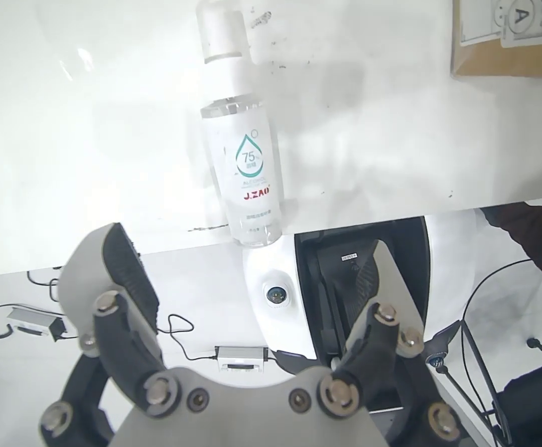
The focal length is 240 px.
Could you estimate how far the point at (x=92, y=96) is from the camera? About 15.3 centimetres.
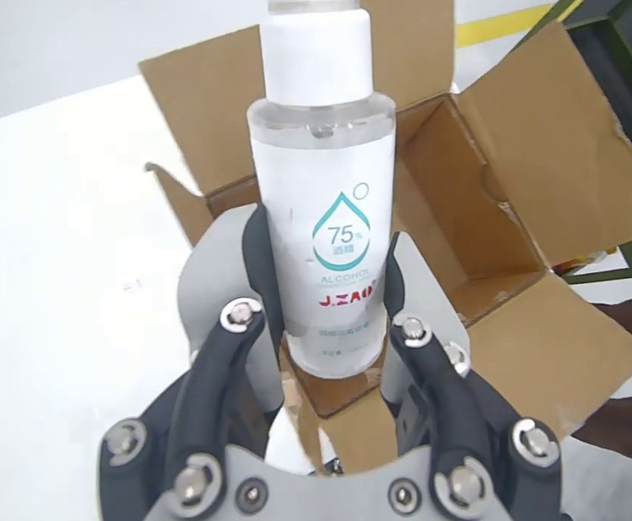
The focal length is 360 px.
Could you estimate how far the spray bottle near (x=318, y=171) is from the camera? About 9.1 centimetres.
